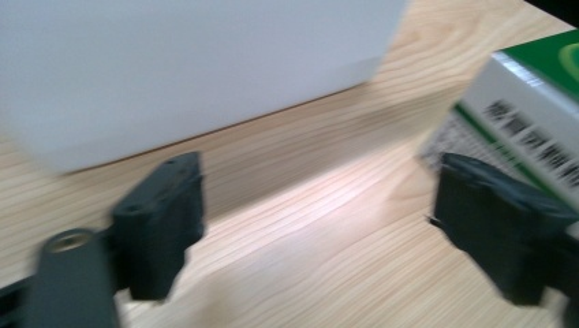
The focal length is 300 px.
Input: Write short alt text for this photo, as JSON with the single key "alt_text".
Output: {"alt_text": "Blurry close-up of dark gripper fingers over a light wood-grain surface, with a plain white object and a green and white box nearby"}
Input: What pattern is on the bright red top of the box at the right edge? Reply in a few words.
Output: Its top is green, not red.
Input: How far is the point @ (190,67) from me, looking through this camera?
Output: 0.134 m
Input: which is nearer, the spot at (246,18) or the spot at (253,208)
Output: the spot at (246,18)
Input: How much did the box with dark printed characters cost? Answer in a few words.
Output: The photo can't tell us that.
